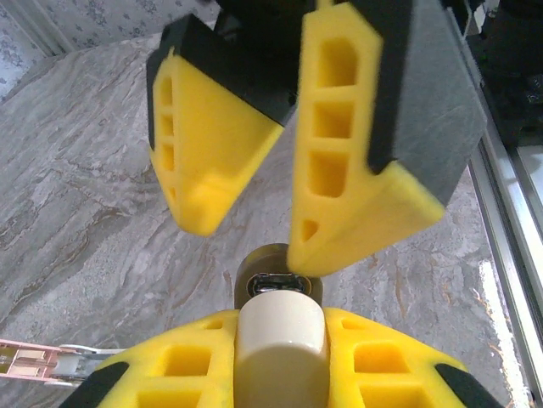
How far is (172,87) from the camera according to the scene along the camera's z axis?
4.59 inches

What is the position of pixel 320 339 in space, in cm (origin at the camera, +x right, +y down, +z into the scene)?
(0.9, 2.8, 7.0)

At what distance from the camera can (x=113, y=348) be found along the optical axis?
26.3cm

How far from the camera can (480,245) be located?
0.238 metres

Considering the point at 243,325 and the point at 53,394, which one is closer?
the point at 243,325

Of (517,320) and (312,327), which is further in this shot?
(517,320)

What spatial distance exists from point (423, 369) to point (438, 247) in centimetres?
20.6

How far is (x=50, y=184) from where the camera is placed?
16.17 inches

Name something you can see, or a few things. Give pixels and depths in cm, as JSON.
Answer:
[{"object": "stapler", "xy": [280, 336], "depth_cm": 6.7}]

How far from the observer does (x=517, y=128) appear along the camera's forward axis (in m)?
0.278

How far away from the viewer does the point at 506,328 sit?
205 mm

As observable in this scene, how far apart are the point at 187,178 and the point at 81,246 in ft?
0.910

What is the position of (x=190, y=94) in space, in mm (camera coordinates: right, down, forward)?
(-30, -39, 117)

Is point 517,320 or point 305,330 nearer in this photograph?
point 305,330

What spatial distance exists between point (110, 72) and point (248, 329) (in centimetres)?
60.0

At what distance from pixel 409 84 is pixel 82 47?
0.840 metres

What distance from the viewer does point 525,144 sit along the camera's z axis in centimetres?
27.5

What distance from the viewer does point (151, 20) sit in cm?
64.3
